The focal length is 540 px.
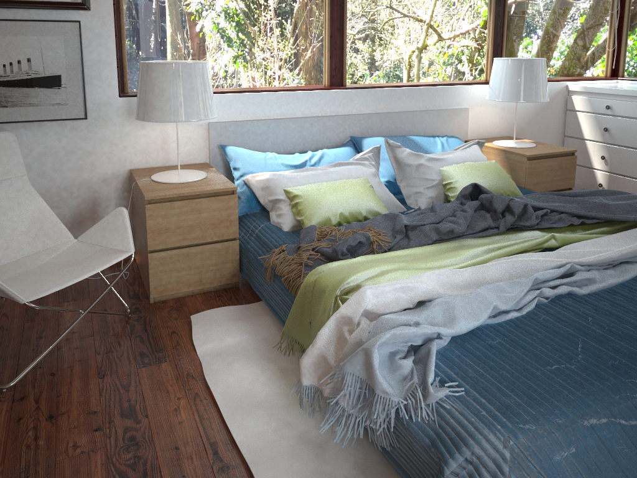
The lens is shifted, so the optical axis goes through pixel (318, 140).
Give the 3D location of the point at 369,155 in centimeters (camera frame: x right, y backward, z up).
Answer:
(29, -310, -9)

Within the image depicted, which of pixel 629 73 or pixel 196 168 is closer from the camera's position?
pixel 196 168

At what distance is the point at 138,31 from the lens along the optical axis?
3.03m

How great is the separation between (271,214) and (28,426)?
135cm

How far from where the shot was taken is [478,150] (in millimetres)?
3350

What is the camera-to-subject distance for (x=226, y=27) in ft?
10.6

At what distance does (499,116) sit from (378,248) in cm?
220

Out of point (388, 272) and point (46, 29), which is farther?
point (46, 29)

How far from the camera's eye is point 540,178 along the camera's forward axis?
3439mm

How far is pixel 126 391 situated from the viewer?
6.16 ft

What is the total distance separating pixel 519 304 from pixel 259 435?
0.93 meters

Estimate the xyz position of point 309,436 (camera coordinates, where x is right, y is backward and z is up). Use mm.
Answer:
(-27, -1633, -890)

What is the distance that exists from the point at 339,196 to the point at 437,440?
4.59 feet

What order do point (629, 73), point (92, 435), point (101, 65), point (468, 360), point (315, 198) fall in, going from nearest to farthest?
point (468, 360) → point (92, 435) → point (315, 198) → point (101, 65) → point (629, 73)

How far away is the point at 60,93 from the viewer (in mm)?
2753

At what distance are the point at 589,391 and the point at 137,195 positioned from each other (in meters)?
2.08

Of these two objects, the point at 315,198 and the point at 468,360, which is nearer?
the point at 468,360

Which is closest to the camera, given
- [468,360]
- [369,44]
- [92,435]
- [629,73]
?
[468,360]

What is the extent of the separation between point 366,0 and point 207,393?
2.59 m

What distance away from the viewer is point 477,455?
1.24 m

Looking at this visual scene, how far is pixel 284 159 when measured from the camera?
306 cm

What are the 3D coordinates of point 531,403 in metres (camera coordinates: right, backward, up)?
(0.53, -1.35, -0.65)

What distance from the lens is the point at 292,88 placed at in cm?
341
